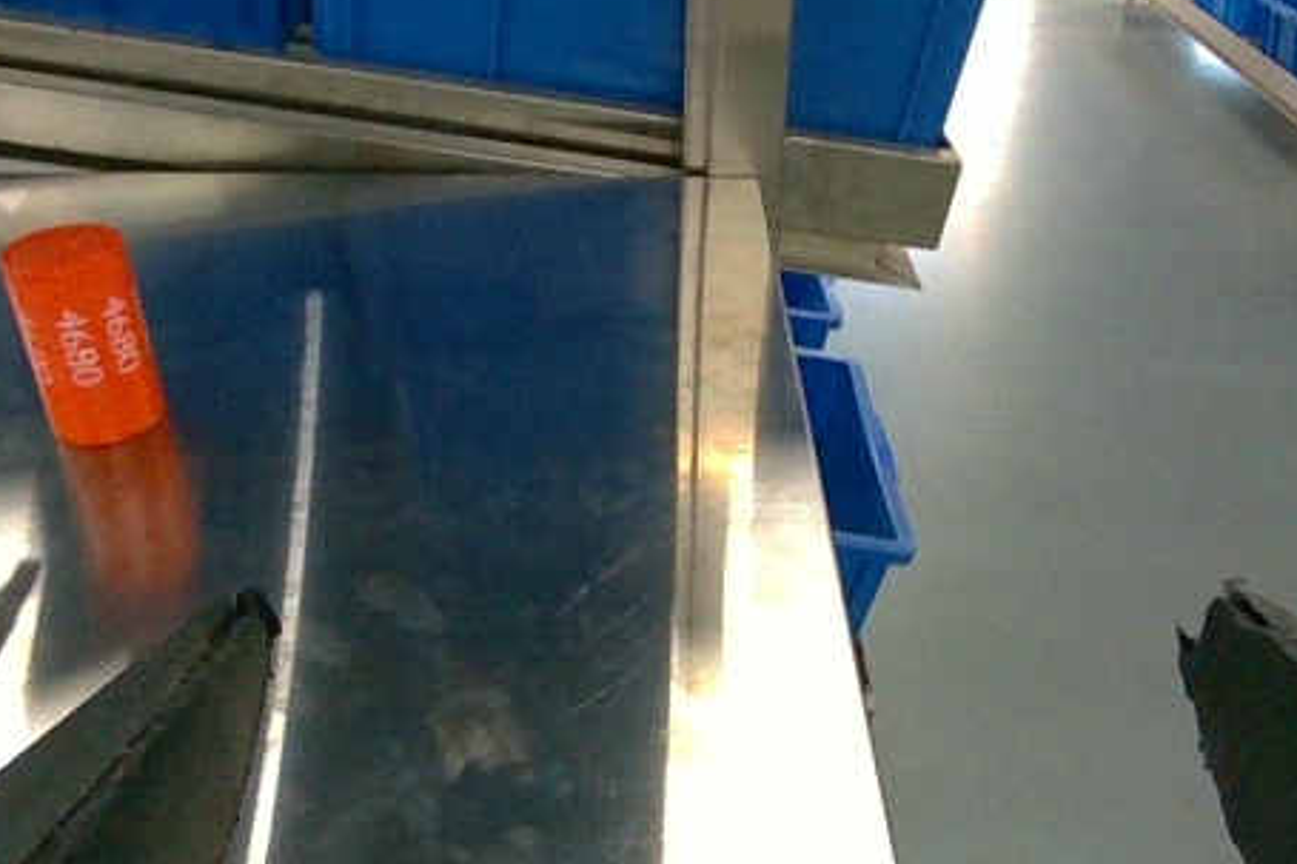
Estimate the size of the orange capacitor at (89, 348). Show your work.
True span ≈ 9.1 cm
Edges: (56, 229), (116, 440)
Apparent span = sqrt((116 - 56)^2 + (440 - 229)^2) = 219 px
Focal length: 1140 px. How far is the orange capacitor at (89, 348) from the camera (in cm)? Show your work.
Distance = focal length * true span / apparent span = 1140 * 9.1 / 219 = 47.4 cm
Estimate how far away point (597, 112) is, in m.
0.786
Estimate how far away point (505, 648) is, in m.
0.383
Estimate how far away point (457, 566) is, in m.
0.420
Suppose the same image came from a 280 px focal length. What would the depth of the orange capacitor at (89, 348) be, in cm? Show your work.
Distance = focal length * true span / apparent span = 280 * 9.1 / 219 = 11.6 cm
